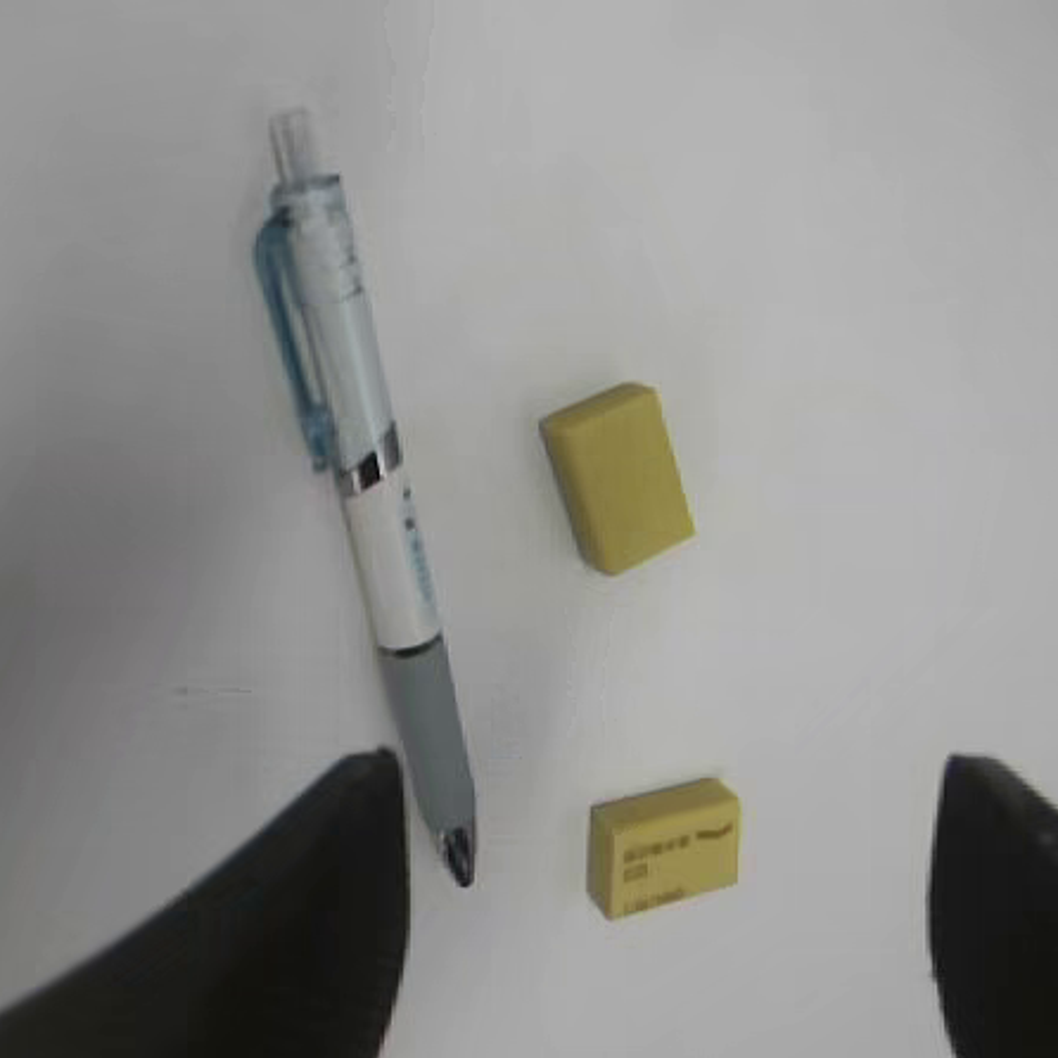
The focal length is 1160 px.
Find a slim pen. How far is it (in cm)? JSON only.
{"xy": [371, 523], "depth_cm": 20.5}
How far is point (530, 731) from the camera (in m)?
0.239
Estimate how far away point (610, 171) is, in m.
0.218
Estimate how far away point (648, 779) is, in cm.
25.7
